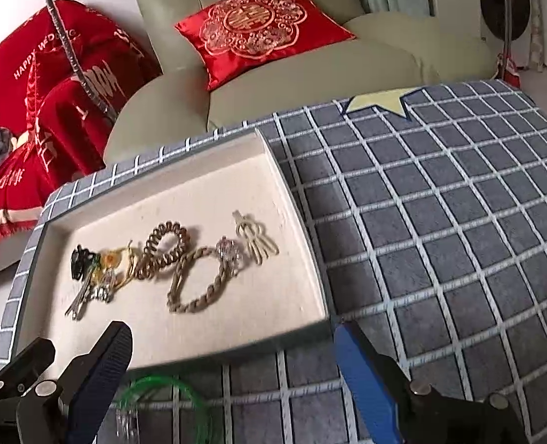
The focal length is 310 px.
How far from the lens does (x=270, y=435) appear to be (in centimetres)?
15.6

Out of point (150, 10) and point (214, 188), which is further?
point (150, 10)

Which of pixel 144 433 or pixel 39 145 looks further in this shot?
pixel 39 145

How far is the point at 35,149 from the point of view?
2.655 ft

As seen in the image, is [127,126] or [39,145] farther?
[39,145]

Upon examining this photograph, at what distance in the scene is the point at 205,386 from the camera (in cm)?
18.5

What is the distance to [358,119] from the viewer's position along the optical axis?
0.331 meters

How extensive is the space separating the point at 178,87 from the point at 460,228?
734 millimetres

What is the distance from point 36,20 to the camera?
86.4 cm

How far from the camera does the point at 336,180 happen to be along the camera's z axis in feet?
0.909

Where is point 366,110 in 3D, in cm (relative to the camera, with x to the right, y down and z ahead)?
(11.4, -13.4, 34.0)

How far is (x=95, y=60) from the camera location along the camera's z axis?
891mm

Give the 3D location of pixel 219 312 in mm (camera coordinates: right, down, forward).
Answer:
(-39, 67, 217)

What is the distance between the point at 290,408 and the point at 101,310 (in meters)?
0.189

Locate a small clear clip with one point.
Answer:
(127, 426)

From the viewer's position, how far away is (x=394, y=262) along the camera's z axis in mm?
213

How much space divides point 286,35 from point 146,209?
2.087 feet

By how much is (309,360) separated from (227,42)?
791mm
